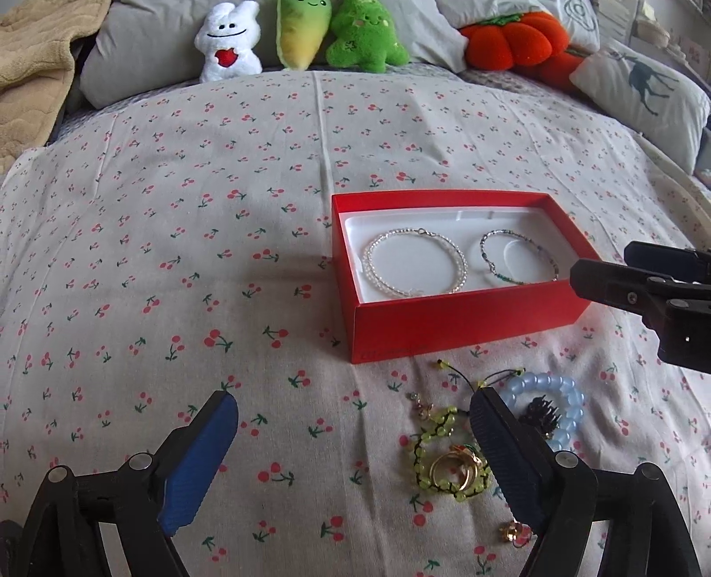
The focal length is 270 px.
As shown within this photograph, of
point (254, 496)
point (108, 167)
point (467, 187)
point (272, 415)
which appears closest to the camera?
point (254, 496)

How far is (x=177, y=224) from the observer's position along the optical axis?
0.254m

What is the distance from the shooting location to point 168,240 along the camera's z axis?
24.3 cm

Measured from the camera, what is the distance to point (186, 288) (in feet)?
0.694

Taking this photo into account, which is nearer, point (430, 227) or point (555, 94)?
point (430, 227)

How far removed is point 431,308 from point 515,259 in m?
0.095

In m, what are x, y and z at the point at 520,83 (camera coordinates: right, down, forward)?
(0.387, -0.509, 0.580)

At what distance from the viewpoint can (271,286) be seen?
0.715 ft

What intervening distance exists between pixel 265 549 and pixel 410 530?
73 millimetres

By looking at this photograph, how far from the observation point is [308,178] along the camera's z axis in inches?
11.71

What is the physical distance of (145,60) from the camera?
1.448 ft

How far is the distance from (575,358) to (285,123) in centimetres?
38.5

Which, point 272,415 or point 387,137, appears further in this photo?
point 387,137

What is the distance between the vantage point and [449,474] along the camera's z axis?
151 mm

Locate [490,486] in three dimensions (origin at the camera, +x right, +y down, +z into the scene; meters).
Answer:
(0.074, 0.103, 0.149)

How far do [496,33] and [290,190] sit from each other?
2.477 ft

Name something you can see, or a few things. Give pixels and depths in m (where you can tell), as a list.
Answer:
- clear beaded bracelet (416, 266)
- small gold earring (513, 531): 0.128 m
- red box (462, 311): 0.170 m
- green beaded bracelet (518, 262)
- light blue bead bracelet (564, 398)

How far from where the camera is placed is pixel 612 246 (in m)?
0.274
